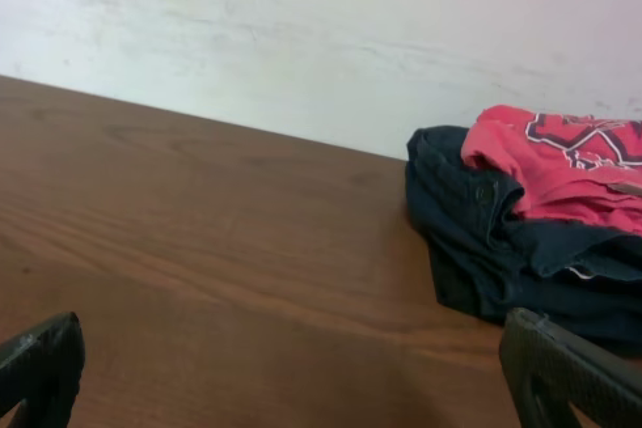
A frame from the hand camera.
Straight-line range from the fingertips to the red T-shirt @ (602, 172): 13.7 inches.
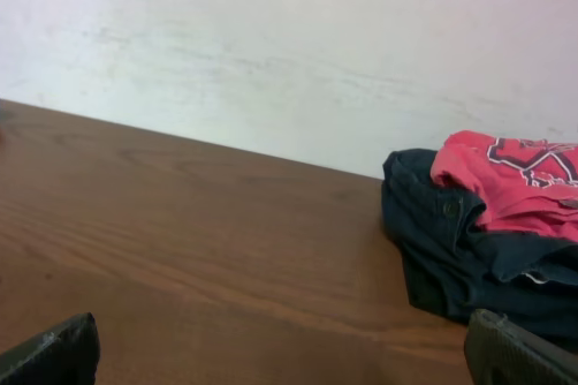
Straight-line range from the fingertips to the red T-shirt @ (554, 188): 13.8 inches.
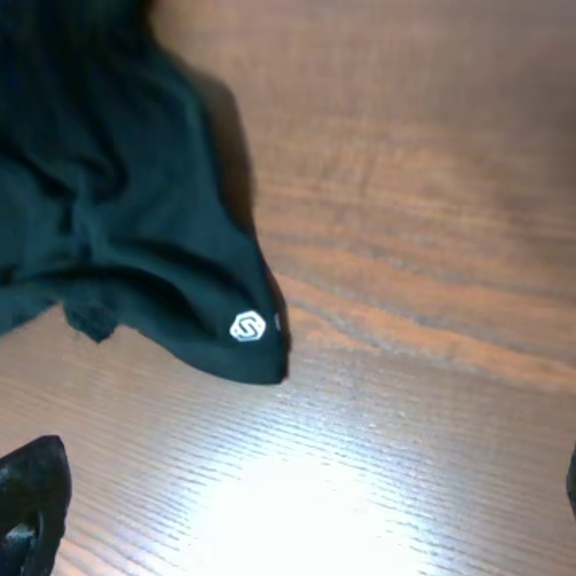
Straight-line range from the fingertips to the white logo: 7.8 inches.
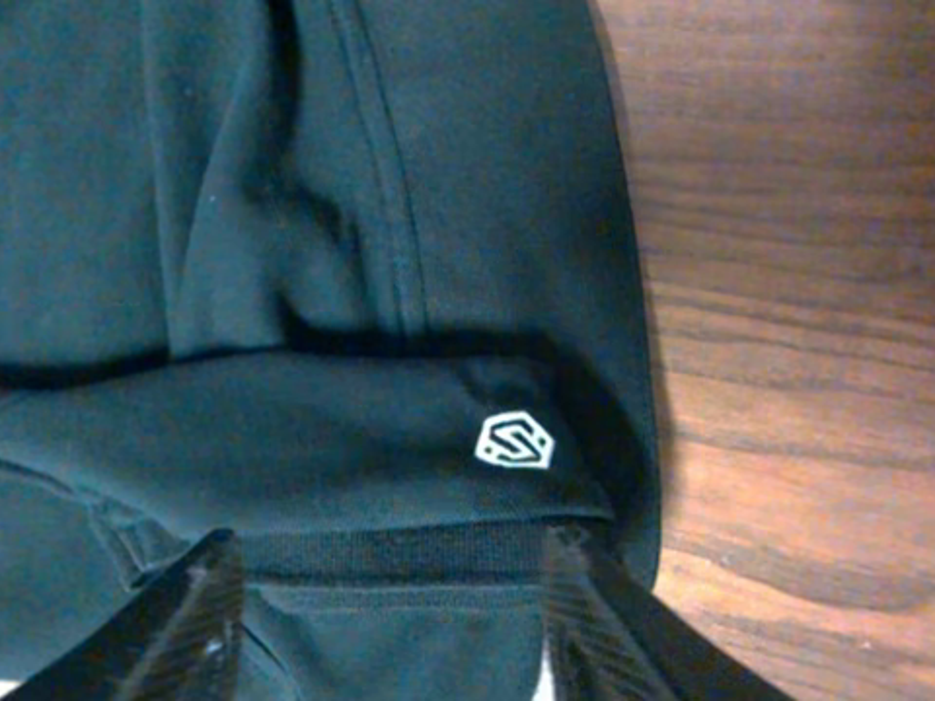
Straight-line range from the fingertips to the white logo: 3.0 inches.
